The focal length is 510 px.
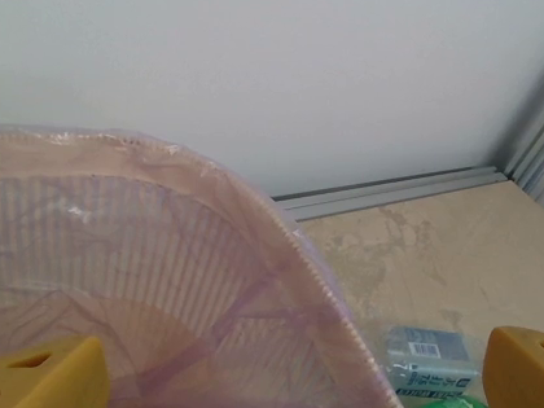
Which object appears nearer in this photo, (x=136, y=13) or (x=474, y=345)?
(x=136, y=13)

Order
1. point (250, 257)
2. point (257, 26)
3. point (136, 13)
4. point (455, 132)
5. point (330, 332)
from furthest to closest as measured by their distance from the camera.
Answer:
point (455, 132), point (257, 26), point (136, 13), point (250, 257), point (330, 332)

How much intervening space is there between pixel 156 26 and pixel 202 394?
1.199 feet

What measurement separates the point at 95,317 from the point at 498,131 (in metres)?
0.902

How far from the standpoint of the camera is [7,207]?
21.7 centimetres

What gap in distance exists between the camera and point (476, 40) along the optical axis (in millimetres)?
749

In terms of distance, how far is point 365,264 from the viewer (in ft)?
2.155

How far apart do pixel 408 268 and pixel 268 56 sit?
0.332m

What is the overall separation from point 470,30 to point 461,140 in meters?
0.257

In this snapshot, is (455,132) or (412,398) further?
(455,132)

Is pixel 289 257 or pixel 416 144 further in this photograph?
pixel 416 144

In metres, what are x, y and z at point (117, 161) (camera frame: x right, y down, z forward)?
(-0.069, -0.019, 0.228)

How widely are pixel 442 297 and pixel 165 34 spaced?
0.464 meters

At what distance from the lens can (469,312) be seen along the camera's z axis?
644 millimetres

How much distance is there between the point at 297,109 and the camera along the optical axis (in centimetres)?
67.4

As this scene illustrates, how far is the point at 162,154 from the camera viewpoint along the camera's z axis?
0.756 feet

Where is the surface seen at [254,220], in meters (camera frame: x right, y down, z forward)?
(-0.007, 0.007, 0.221)

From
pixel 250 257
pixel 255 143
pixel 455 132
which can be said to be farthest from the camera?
pixel 455 132

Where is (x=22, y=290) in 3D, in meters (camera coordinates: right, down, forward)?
(-0.123, 0.043, 0.255)

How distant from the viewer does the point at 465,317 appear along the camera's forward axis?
63.6 cm

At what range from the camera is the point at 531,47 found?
2.727ft

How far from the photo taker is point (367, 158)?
827 mm

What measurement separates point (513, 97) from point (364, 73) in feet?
1.299
